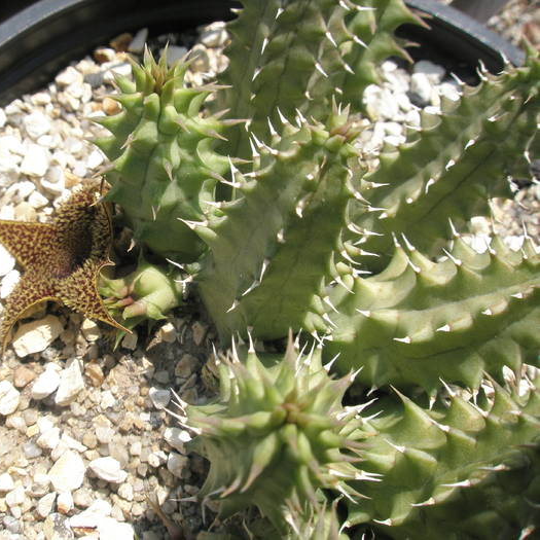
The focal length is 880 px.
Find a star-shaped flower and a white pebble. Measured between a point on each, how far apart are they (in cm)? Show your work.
Star-shaped flower: pixel (58, 258), depth ≈ 17.5 cm
White pebble: pixel (36, 335), depth ≈ 17.6 cm
Offset across the image ≈ 1.6 cm
Depth offset = 17.6 − 17.5 = 0.1 cm
Distance = √(offset across the image² + depth offset²) = √(1.6² + 0.1²) = 1.6 cm
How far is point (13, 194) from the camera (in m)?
0.193
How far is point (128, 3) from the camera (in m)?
0.212
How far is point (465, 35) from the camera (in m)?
0.210
